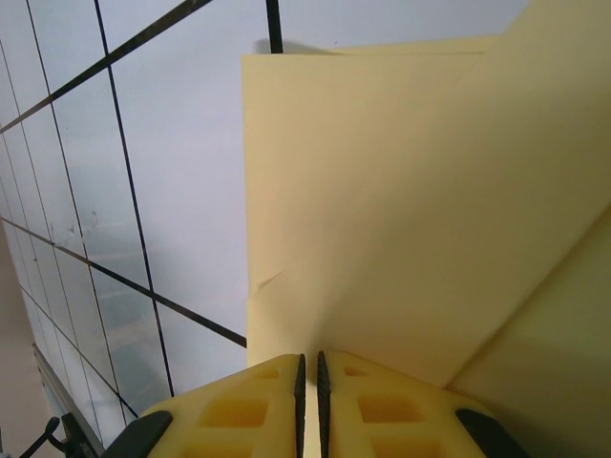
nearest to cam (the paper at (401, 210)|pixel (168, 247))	paper at (401, 210)
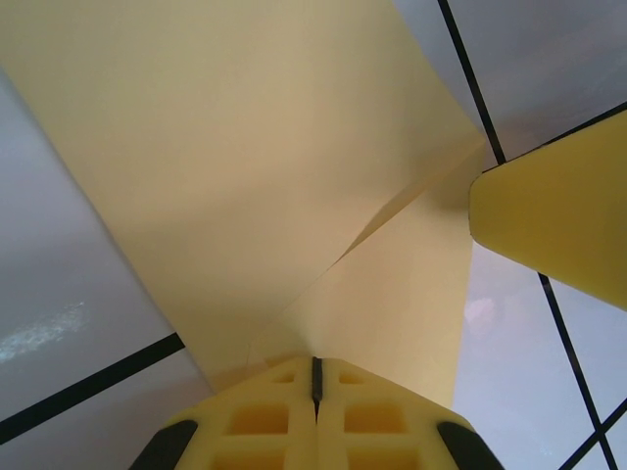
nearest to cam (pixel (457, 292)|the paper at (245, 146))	paper at (245, 146)
